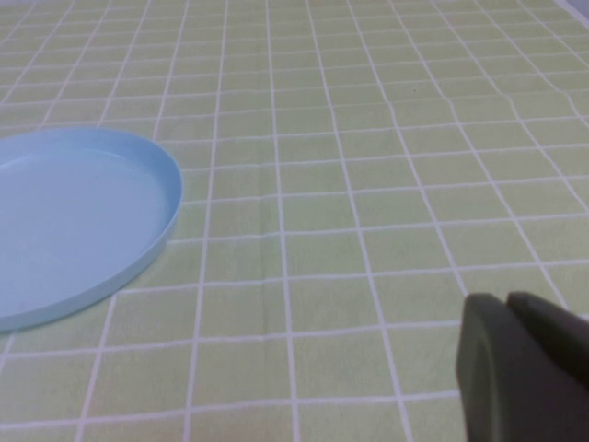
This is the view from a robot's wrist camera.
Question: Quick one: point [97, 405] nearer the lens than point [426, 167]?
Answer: yes

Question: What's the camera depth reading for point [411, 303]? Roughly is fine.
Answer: 30 centimeters

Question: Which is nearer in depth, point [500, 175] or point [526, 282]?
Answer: point [526, 282]

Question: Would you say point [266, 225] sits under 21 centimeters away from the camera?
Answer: no

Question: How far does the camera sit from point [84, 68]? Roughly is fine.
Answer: 53 centimeters

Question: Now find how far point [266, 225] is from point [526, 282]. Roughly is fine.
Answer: 15 centimeters

